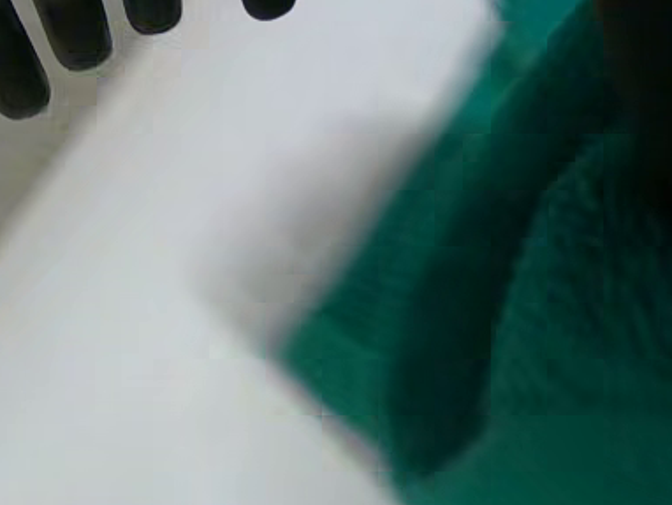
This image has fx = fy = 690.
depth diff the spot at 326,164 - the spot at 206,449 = 42 mm.
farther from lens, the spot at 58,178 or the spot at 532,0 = The spot at 58,178.
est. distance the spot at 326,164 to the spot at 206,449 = 109 mm.
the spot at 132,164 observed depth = 420 mm.
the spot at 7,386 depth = 370 mm.
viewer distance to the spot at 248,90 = 346 mm.
